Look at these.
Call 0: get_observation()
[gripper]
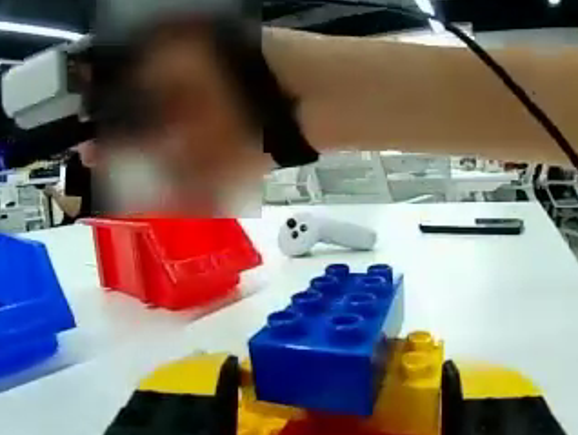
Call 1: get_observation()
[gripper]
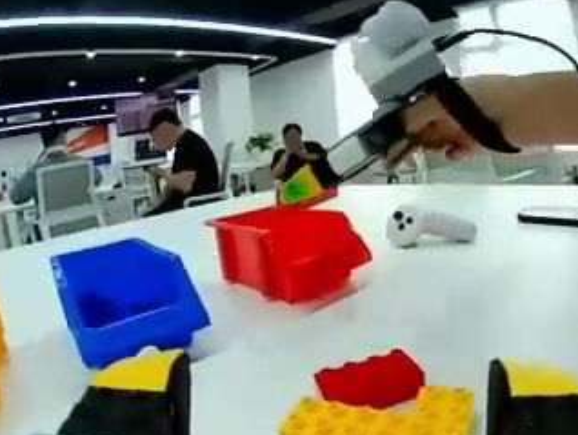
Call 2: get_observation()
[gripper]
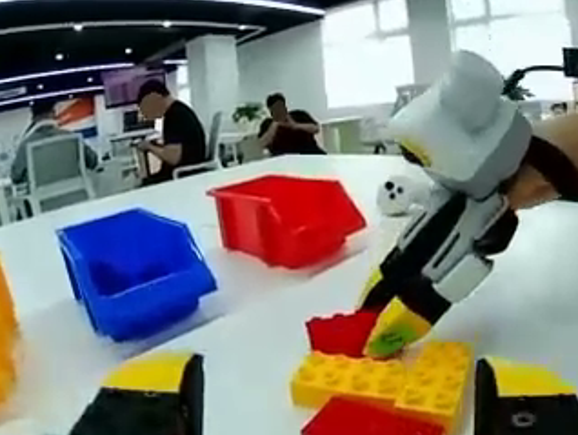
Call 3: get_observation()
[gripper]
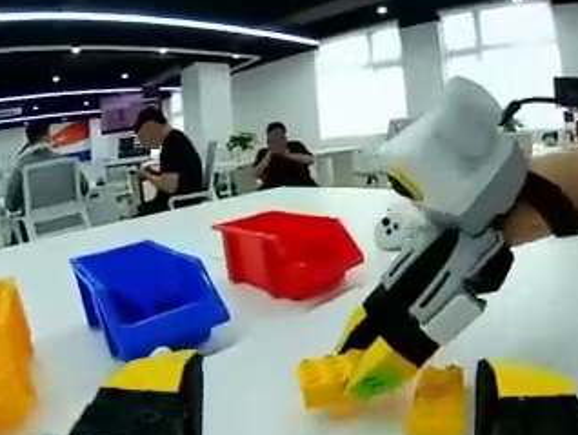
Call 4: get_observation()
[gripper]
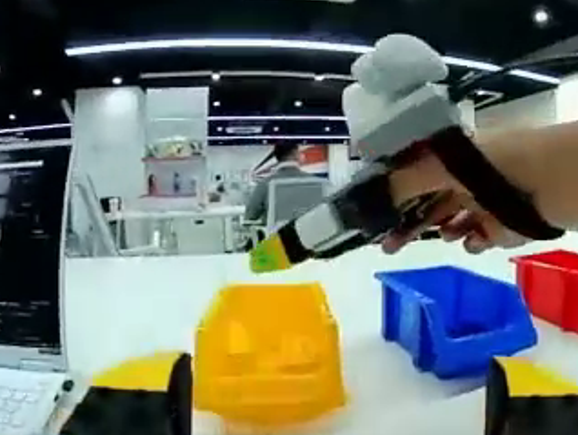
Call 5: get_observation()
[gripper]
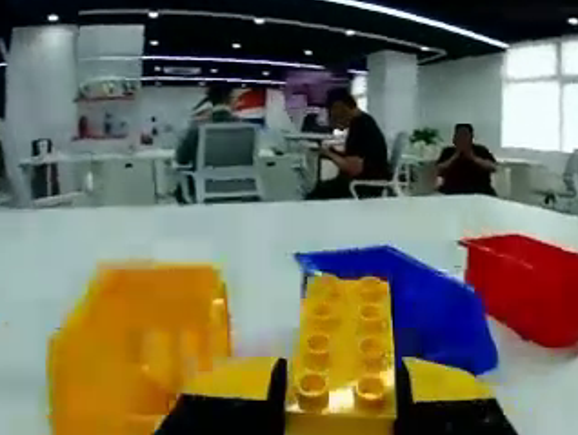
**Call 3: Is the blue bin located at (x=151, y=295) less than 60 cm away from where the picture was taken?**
Yes

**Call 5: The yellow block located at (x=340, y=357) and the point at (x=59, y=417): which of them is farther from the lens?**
The point at (x=59, y=417)

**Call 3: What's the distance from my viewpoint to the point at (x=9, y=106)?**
Roughly 482.0 cm

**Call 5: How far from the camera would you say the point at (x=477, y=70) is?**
Roughly 496.7 cm

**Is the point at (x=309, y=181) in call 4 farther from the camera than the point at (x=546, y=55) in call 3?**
No

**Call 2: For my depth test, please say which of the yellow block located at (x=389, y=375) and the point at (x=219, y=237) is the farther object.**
The point at (x=219, y=237)

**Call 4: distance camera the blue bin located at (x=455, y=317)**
Roughly 43.4 cm

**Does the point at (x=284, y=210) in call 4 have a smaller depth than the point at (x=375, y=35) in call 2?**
Yes

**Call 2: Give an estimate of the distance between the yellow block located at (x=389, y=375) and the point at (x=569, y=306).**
Roughly 17.6 cm

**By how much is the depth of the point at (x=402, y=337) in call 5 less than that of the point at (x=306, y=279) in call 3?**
8.9 cm

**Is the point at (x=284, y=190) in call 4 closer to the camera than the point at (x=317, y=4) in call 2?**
Yes

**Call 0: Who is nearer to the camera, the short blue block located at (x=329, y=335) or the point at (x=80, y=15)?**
The short blue block located at (x=329, y=335)

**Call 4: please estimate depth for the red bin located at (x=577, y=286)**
Roughly 34.4 cm

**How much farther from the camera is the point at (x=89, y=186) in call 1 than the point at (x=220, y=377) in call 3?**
211.9 cm

